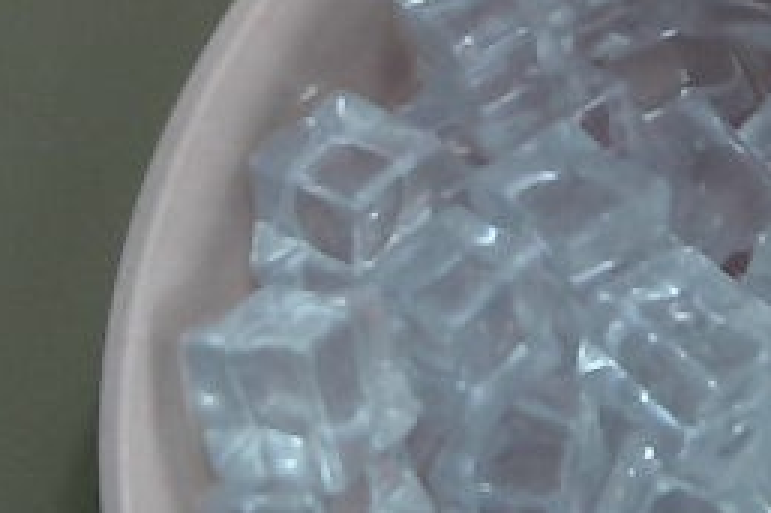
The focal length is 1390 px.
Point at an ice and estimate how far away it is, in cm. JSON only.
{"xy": [298, 379], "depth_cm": 19.2}
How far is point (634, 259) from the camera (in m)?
0.212
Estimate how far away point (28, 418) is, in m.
0.282
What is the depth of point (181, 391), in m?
0.186
